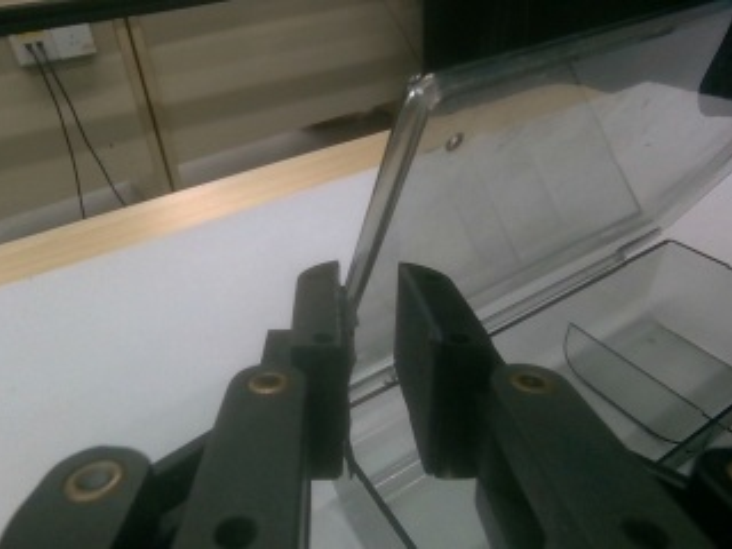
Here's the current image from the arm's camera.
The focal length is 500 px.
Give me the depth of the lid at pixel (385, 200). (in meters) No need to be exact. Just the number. 0.09
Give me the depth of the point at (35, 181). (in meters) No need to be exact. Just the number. 1.19
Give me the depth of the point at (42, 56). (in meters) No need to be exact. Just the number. 1.07
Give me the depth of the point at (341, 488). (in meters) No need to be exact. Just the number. 0.18
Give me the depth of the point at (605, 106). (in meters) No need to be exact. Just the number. 0.11
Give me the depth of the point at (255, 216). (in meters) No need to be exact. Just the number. 0.34
